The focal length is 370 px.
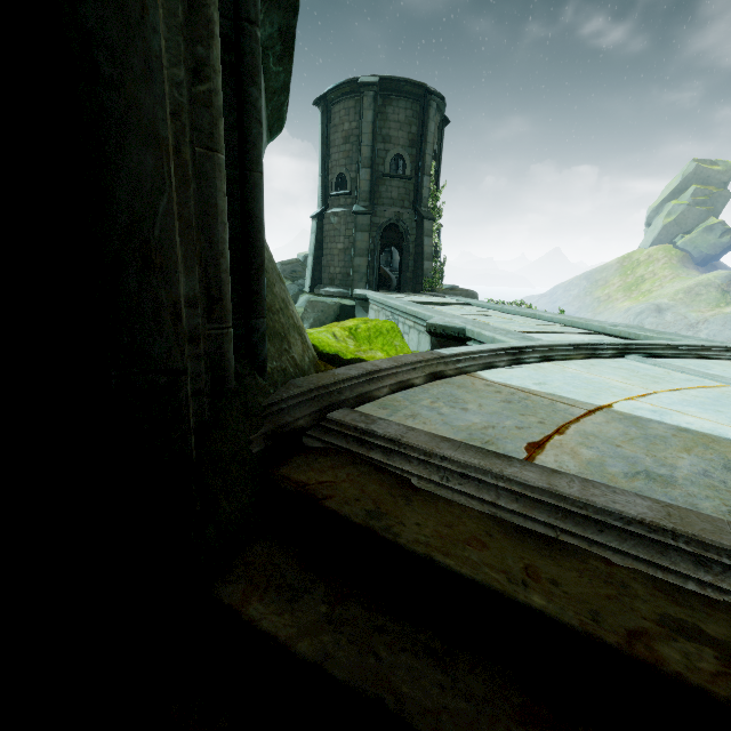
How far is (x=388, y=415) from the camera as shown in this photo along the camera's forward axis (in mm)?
2705

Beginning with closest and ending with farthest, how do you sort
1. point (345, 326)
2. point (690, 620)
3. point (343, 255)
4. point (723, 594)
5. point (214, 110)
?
1. point (690, 620)
2. point (723, 594)
3. point (214, 110)
4. point (345, 326)
5. point (343, 255)

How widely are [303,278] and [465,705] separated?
24.4 m

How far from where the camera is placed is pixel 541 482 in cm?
183

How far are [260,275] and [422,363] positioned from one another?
6.52ft

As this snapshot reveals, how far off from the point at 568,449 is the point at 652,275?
67395 millimetres

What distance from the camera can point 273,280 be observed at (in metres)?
3.25

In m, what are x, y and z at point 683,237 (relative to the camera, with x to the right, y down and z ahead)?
(49.85, -20.14, 57.28)

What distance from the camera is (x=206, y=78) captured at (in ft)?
5.50

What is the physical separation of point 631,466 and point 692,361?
444 cm

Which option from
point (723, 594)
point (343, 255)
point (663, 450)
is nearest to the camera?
point (723, 594)

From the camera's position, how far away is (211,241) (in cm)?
185

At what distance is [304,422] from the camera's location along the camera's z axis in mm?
2408

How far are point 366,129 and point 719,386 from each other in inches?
713

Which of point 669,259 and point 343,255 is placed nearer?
point 343,255

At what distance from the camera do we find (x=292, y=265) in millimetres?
24297

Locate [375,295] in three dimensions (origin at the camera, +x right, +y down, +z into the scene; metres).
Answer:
(0.38, -2.76, 14.37)

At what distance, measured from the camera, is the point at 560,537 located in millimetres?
1662

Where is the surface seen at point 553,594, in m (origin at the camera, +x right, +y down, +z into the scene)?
(0.70, 0.85, 1.36)

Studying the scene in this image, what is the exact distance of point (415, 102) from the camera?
1784 cm

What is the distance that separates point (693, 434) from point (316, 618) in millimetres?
2854

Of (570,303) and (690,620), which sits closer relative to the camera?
(690,620)

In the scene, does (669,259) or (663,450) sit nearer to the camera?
(663,450)
